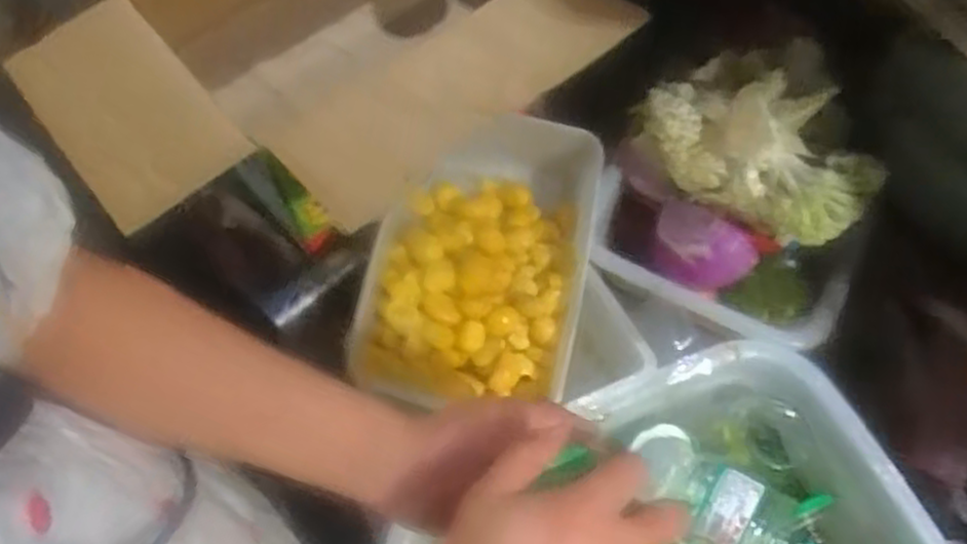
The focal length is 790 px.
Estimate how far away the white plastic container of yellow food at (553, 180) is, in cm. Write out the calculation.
Endpoints: (501, 117), (443, 407)
Physical size ≈ 25.2 cm
Size in pixels = √((501 − 443)² + (407 − 117)²) = 296 px
Distance = focal length × physical size ÷ size in pixels = 790 × 25.2 ÷ 296 = 67.3 cm
